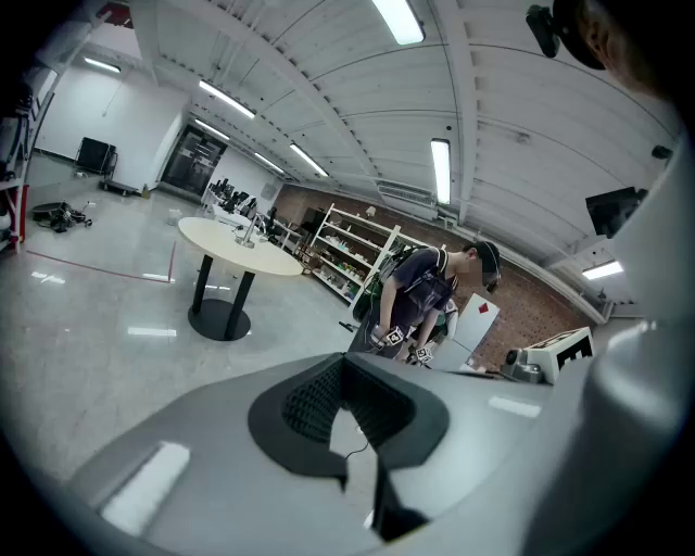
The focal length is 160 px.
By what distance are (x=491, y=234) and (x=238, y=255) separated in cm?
410.3

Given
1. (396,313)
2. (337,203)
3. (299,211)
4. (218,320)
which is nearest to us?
(396,313)

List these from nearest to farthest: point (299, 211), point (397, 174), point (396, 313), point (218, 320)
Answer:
point (396, 313) < point (218, 320) < point (397, 174) < point (299, 211)

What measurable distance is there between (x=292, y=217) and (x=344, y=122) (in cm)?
445.3

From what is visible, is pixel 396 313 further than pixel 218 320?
No

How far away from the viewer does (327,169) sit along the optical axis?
4.409 metres

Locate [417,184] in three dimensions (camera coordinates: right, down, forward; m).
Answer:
(1.507, -1.769, 2.793)

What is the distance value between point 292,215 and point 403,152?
4.881 meters

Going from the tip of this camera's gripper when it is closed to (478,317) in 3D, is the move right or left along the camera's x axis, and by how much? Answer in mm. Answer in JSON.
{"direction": "right", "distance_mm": 2236}

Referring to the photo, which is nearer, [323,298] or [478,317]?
[478,317]

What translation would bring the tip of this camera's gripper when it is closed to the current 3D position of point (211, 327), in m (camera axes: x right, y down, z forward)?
(-1.069, 0.387, 0.985)

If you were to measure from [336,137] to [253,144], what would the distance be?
3.631 meters

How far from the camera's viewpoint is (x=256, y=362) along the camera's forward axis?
109.6 cm

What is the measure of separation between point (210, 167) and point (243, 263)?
21.401 ft

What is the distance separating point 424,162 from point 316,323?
2.920 meters

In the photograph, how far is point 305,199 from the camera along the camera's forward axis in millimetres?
5857

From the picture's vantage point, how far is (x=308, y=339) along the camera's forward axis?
1741mm

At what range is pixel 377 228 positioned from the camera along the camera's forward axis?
3.590 metres

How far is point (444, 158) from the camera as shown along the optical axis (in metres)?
1.391

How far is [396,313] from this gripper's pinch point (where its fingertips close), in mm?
875

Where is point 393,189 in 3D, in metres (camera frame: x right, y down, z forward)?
(1.119, -1.792, 3.138)

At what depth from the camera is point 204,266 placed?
1035 millimetres

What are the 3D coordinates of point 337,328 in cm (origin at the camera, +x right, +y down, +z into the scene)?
(-5.4, 80.6, 232.9)

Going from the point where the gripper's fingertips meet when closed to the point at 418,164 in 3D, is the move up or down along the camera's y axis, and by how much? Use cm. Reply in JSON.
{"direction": "up", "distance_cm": 184.3}

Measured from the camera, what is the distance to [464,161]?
1405 millimetres

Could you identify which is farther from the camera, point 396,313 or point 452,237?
point 452,237

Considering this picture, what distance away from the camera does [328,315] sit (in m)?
2.596
